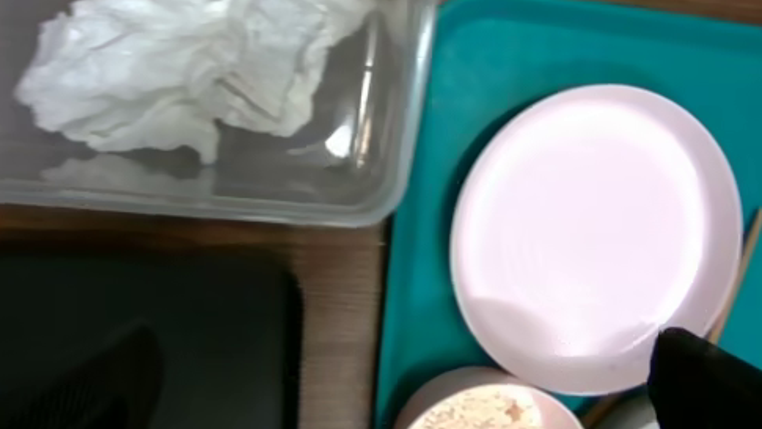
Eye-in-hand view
To grasp the round white plate located at (597, 244), the jaws have to slide right.
The remaining forward travel before the fingers are even with the round white plate located at (597, 244) is 19.5 cm.
